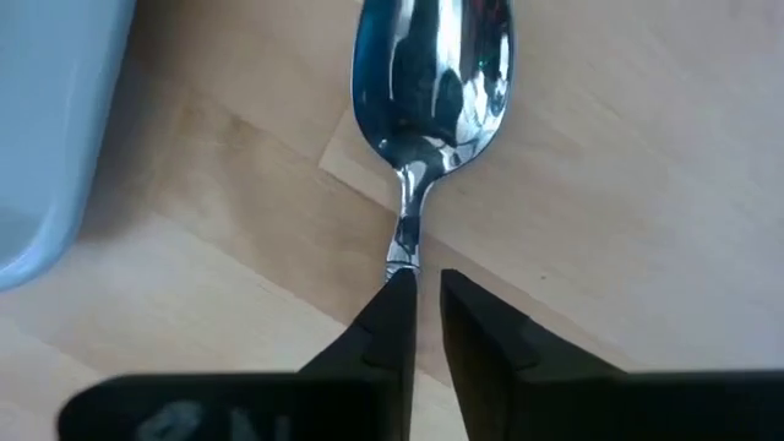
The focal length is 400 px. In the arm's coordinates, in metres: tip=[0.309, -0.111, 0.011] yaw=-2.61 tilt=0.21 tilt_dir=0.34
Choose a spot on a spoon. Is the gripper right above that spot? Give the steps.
Spoon: pixel (434, 49)
Going straight down, the gripper lands at: (439, 256)
Gap right in the picture: about -0.002 m
Gap up in the picture: about 0.062 m
Picture right, in the arm's axes = (cos(yaw), sin(yaw)) = (cos(-2.61), sin(-2.61)) = (-0.862, -0.507)
Picture up, in the arm's axes = (-sin(yaw), cos(yaw)) = (0.507, -0.862)
Move = gap right * picture right + gap up * picture up = -0.002 * (-0.862, -0.507) + 0.062 * (0.507, -0.862) = (0.033, -0.052) m
Goal = tip + move = (0.309, -0.111) + (0.033, -0.052) = (0.342, -0.163) m
Distance to move = sqrt(0.033^2 + (-0.052)^2) = 0.062 m
Lined up (within 0.02 m)? 0.062 >= 0.02, so no
